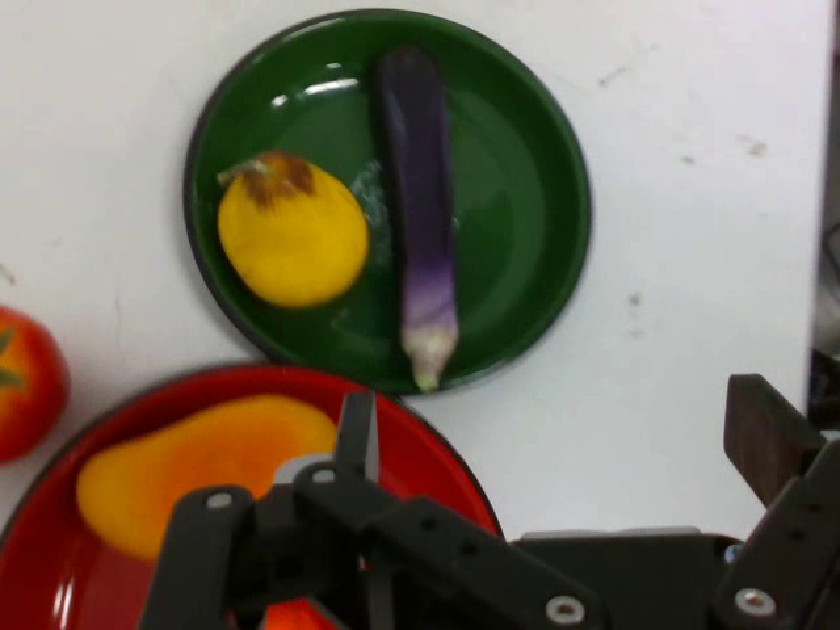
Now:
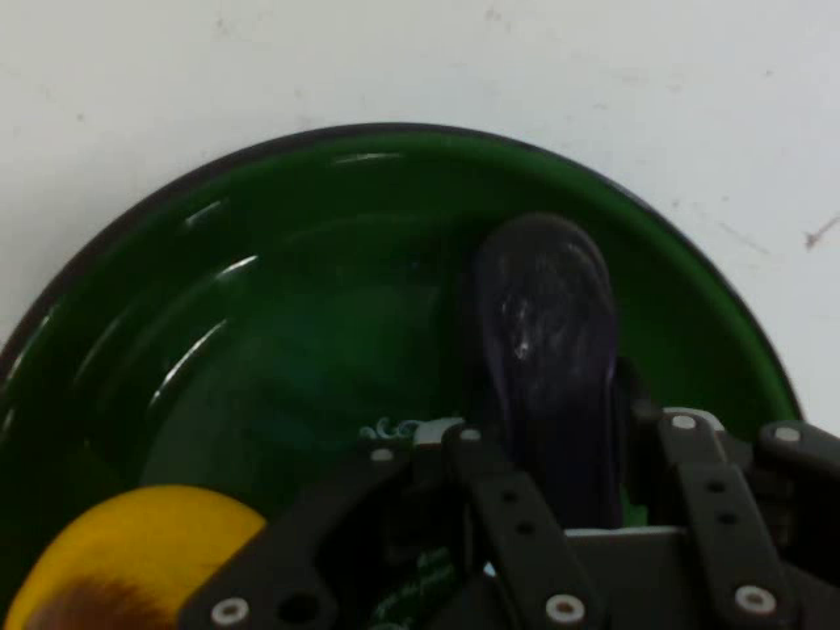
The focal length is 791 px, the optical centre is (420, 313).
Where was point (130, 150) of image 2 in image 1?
[265, 36]
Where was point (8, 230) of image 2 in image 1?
[205, 75]
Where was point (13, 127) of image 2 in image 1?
[206, 25]
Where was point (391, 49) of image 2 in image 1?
out of view
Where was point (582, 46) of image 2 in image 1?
out of view
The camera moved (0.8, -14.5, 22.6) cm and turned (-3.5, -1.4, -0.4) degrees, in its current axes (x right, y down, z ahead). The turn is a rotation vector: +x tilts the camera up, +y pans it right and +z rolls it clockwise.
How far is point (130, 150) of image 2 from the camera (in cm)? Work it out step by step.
Match in image 1: (265, 36)
Lens distortion: small
Corrected for the turn = (265, 36) rotated by (3.5, 1.4, 0.4) degrees = (284, -19)
Shift in y = -19 - 150 = -169 px
Pixels from centre = -19 - 313 = -332 px
Depth = (focal length * move down - pixels from centre * move ahead) / shift = (791 * (-14.5) - (-332) * 22.6) / (-169) = (-11469.5 - (-7503.2)) / (-169) = -3966.3 / (-169) = 23.5 cm
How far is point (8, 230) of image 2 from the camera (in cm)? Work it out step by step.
Match in image 1: (205, 75)
Lens distortion: small
Corrected for the turn = (205, 75) rotated by (3.5, 1.4, 0.4) degrees = (223, 21)
Shift in x = 223 - 8 = 215 px
Pixels from centre = 223 - 420 = -197 px
Depth = (focal length * move right - pixels from centre * move ahead) / shift = (791 * 0.8 - (-197) * 22.6) / 215 = (632.8 - (-4452.2)) / 215 = 5085 / 215 = 23.7 cm
